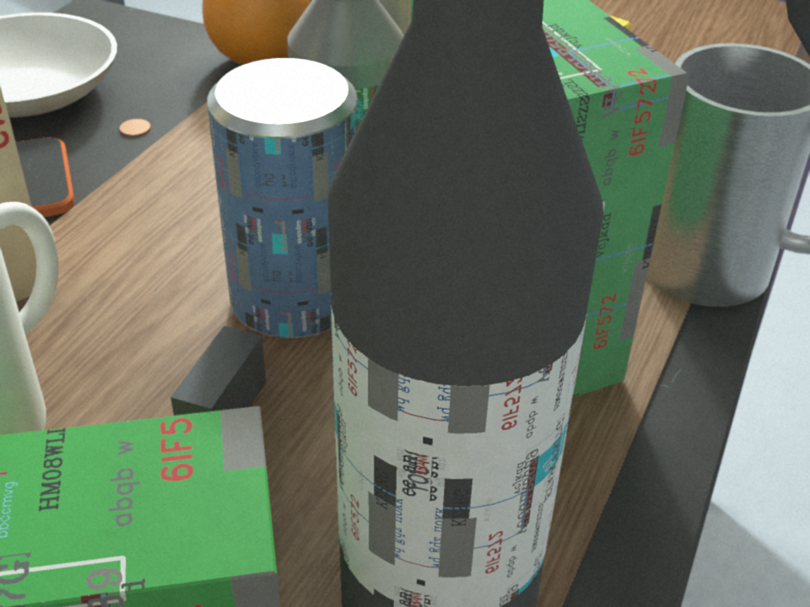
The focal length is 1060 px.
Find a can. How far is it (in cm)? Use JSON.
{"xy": [279, 189], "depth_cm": 46.0}
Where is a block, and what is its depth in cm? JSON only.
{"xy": [224, 375], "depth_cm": 45.9}
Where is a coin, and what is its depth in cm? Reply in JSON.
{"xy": [135, 127], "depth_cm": 67.2}
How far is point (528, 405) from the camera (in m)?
0.30
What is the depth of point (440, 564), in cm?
33.8
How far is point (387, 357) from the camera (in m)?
0.29
